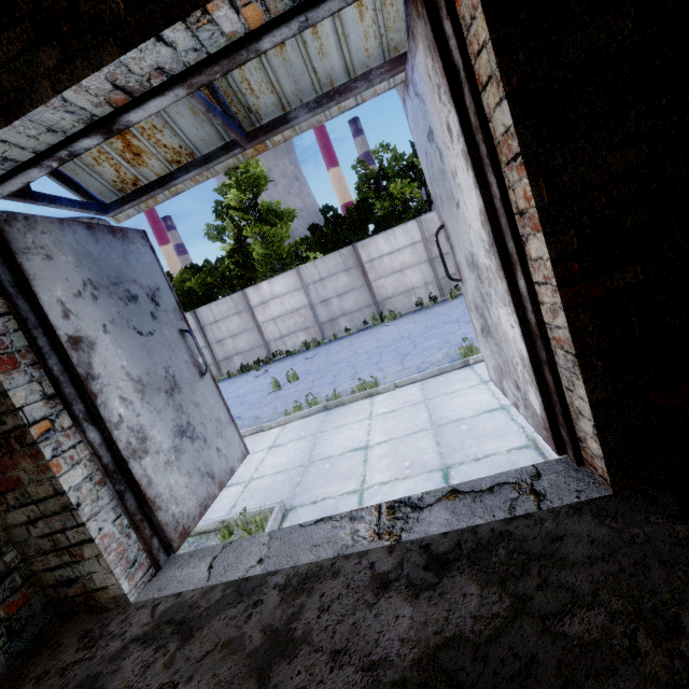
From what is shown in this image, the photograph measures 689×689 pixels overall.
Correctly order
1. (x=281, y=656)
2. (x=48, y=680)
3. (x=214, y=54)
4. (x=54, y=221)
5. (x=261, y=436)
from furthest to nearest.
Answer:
(x=261, y=436), (x=54, y=221), (x=48, y=680), (x=214, y=54), (x=281, y=656)

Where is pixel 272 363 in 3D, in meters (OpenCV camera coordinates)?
(-3.41, 0.90, 16.41)

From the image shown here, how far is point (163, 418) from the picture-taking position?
2.40 meters

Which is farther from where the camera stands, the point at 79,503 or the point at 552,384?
the point at 79,503

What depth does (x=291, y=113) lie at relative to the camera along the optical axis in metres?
2.76

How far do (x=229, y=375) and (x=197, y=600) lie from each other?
1575 cm

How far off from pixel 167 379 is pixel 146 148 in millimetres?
1895

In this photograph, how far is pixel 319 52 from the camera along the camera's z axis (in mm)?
2484

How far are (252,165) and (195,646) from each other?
1980 cm

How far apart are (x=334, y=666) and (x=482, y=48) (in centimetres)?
214

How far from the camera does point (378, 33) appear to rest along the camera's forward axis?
247 centimetres

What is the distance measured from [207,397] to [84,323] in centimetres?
112

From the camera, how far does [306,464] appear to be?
5289mm

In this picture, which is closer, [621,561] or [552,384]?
[621,561]

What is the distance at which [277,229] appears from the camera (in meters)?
16.4

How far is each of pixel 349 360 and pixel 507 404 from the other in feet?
21.6

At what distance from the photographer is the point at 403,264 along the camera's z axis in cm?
1529

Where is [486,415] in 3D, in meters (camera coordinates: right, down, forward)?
(1.93, 0.96, 4.70)

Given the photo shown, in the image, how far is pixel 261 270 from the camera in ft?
56.5

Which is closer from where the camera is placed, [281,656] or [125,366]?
[281,656]

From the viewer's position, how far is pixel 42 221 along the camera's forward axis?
6.65 ft

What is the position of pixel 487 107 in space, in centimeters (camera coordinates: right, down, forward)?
(53, -89, 129)

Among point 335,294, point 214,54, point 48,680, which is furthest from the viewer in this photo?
point 335,294
